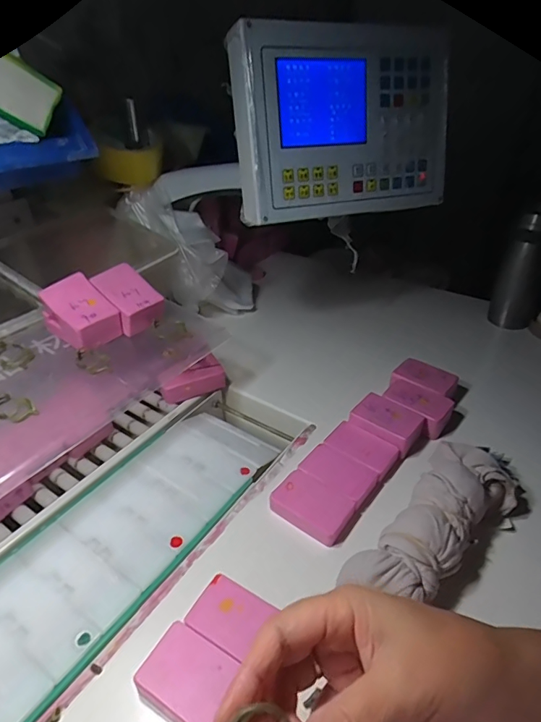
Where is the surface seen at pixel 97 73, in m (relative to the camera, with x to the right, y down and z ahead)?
(-0.369, -0.612, 0.960)

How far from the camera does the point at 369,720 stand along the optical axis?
19.0 cm

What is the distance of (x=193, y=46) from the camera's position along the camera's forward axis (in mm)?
920

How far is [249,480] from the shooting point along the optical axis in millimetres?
446

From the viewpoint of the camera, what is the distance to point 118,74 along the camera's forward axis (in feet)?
3.154

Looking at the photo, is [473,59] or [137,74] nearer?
[473,59]

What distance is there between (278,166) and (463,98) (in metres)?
0.233

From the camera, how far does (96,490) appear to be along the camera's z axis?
1.409ft

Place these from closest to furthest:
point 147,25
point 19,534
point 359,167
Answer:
point 19,534
point 359,167
point 147,25

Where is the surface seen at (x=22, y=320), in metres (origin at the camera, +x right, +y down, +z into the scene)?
(-0.269, -0.044, 0.487)

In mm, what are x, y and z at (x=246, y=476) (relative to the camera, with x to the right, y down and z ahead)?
(-24, 114, 447)

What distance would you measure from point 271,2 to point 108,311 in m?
0.743

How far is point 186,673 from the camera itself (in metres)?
0.297

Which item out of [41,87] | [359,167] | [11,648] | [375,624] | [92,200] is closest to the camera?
[375,624]

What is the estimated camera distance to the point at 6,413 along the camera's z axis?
1.226 feet

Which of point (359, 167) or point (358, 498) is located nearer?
point (358, 498)

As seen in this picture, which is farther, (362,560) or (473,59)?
(473,59)

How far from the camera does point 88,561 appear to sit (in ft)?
1.225

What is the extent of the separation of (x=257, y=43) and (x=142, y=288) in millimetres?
264

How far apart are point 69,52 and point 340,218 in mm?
641

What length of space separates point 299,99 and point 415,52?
0.157 metres

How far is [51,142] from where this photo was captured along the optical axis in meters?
0.478

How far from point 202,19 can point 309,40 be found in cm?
58.3
